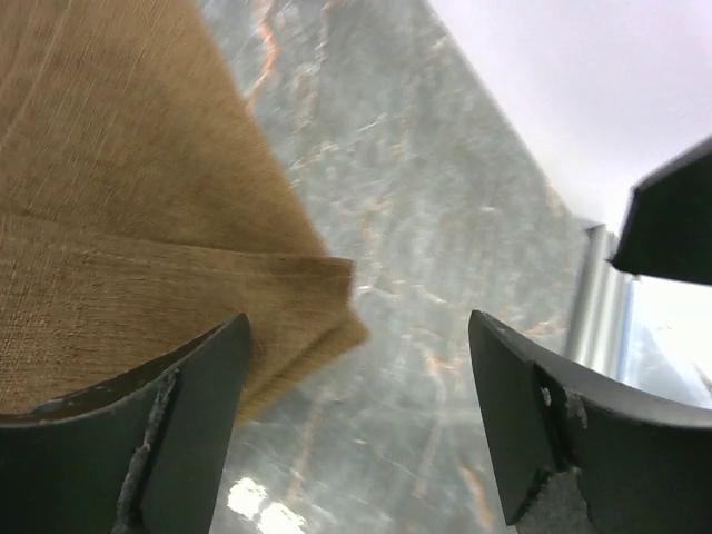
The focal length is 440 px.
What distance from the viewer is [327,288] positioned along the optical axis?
0.556 feet

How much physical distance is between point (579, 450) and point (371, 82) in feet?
0.838

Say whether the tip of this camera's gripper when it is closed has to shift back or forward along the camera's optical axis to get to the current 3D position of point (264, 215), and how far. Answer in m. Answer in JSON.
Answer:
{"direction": "forward", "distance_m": 0.025}

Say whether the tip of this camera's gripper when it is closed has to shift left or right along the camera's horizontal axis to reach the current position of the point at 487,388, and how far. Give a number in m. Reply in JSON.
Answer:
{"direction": "right", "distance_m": 0.038}

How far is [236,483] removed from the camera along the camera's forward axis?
165mm

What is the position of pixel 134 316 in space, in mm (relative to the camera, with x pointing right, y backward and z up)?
(-75, -143, -16)

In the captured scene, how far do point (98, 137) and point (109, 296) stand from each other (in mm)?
59

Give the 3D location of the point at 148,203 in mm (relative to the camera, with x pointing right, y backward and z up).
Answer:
(-78, -158, 24)

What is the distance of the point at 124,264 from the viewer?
5.79 inches

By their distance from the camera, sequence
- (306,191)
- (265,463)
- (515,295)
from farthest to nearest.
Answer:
(515,295)
(306,191)
(265,463)

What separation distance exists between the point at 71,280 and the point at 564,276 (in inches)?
14.28

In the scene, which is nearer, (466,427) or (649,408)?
(649,408)

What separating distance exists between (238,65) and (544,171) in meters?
0.302

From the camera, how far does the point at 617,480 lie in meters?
0.063

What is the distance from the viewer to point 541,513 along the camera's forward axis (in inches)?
3.55

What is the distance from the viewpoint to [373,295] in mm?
234

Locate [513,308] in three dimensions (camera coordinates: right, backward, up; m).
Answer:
(0.109, -0.316, -0.029)

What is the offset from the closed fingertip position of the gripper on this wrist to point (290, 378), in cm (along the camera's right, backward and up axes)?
(-2.6, -1.7, -2.3)

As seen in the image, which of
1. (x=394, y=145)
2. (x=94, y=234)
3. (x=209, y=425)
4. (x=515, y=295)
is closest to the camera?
(x=209, y=425)

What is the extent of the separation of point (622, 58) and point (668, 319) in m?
0.312

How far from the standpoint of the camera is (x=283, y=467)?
178 millimetres

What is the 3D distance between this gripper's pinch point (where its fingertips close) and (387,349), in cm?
8.6

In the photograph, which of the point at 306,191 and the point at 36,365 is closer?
the point at 36,365

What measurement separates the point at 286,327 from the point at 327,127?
132 millimetres

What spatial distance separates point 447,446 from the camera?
0.240m

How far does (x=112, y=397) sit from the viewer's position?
0.261ft

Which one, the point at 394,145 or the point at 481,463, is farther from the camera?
the point at 394,145
